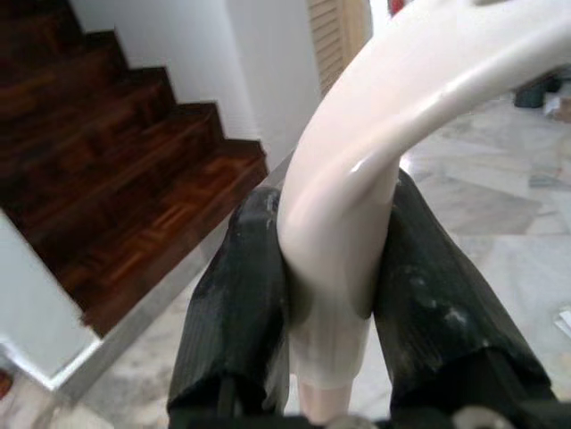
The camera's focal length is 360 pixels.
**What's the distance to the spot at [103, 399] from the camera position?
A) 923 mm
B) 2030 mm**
A)

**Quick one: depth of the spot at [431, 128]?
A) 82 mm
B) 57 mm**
A)

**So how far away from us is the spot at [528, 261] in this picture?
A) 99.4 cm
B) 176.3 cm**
A)

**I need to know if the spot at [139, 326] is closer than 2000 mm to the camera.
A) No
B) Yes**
B)

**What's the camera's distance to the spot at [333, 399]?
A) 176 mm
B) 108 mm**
B)

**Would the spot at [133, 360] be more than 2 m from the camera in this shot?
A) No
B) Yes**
A)

